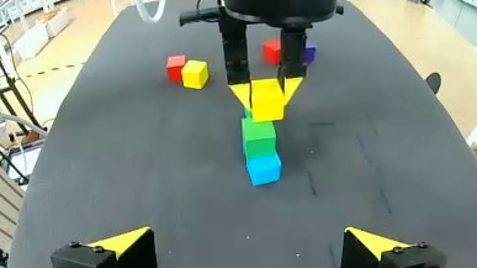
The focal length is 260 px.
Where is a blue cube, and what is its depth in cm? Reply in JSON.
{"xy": [263, 168], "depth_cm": 26.3}
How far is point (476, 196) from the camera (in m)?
0.270
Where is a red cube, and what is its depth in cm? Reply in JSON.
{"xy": [178, 62], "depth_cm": 37.9}
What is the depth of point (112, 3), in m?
1.934
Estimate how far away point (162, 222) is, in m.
0.248
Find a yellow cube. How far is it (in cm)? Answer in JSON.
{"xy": [268, 100], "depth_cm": 24.7}
